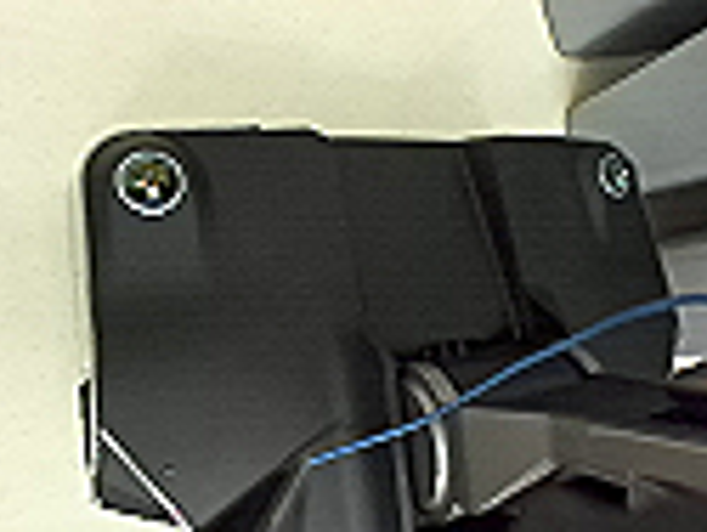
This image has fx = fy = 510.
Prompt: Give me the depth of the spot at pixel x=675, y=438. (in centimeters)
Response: 24.9 cm

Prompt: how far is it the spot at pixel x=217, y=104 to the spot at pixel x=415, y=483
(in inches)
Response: 23.2 in

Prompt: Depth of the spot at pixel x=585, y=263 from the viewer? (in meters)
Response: 0.590 m

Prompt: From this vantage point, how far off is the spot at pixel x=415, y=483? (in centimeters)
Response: 41.4 cm

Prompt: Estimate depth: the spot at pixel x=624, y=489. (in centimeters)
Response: 25.6 cm

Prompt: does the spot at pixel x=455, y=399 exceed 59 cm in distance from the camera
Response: no

